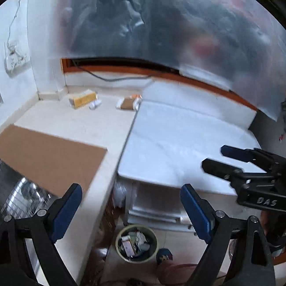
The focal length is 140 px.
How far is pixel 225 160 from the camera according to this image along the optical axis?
412mm

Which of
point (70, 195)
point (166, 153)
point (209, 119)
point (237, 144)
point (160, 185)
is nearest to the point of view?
point (70, 195)

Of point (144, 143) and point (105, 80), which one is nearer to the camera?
point (144, 143)

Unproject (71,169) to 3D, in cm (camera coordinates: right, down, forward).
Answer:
(-18.2, 6.6, 30.7)

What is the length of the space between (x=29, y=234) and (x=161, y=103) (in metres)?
0.644

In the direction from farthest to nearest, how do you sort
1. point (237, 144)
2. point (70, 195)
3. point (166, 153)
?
point (237, 144), point (166, 153), point (70, 195)

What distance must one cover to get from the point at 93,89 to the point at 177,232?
114.7 cm

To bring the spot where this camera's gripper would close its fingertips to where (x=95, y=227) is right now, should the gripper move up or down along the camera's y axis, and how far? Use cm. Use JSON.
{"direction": "down", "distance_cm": 13.2}

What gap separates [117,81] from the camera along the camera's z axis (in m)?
0.576

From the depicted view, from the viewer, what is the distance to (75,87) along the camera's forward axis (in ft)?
2.012

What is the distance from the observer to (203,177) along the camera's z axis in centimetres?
35.3

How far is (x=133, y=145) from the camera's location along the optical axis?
0.403 meters

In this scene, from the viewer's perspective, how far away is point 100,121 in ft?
1.544

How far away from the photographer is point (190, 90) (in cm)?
54.8

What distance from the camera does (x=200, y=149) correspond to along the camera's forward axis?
1.415 feet

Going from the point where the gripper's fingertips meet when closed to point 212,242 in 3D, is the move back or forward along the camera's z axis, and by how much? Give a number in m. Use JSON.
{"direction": "back", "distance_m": 0.080}

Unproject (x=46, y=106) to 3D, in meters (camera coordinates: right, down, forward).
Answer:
(-0.475, -0.192, 0.532)

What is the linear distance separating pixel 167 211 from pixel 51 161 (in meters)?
0.534

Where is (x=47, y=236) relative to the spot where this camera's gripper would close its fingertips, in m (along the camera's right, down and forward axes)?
(-0.035, 0.007, -0.084)

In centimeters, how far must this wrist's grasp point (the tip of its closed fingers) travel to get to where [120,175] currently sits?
21.3

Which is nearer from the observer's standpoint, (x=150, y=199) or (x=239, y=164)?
(x=239, y=164)

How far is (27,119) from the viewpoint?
449 mm

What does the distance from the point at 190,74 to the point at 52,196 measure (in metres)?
0.610

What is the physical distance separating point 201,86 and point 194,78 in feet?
0.187

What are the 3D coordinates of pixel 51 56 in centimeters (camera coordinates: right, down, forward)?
(-37.6, -37.8, 39.3)

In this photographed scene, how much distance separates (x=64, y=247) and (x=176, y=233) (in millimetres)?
971

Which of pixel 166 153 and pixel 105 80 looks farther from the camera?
pixel 105 80
